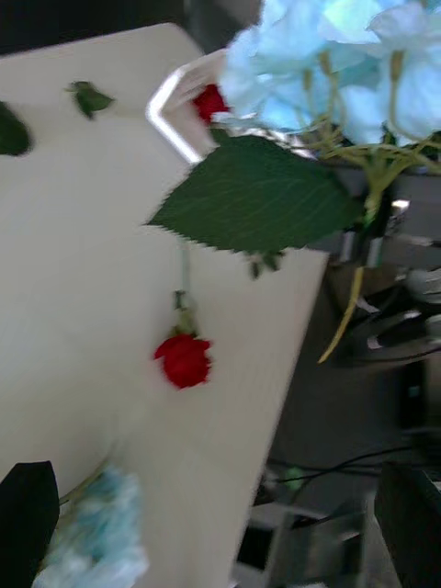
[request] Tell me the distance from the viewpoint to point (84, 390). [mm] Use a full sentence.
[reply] Looking through the camera, point (84, 390) is about 442 millimeters away.
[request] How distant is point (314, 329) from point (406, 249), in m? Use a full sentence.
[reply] Point (314, 329) lies at a distance from point (406, 249) of about 1.977 meters.
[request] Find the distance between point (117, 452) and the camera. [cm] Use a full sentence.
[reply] The estimated depth of point (117, 452) from the camera is 43.8 centimeters.
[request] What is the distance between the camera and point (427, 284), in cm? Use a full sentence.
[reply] From where the picture was taken, point (427, 284) is about 50.0 centimeters away.
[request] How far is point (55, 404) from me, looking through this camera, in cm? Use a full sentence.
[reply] The z-distance from the camera to point (55, 404) is 41.6 centimeters.
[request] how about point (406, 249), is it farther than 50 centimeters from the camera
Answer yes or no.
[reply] No
